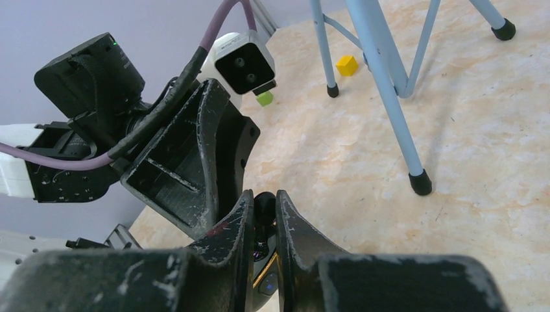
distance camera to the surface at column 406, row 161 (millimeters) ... 285
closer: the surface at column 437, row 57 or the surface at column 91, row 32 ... surface at column 437, row 57
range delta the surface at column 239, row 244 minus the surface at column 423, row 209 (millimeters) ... -210
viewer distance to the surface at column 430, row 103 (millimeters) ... 365
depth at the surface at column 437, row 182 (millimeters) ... 299
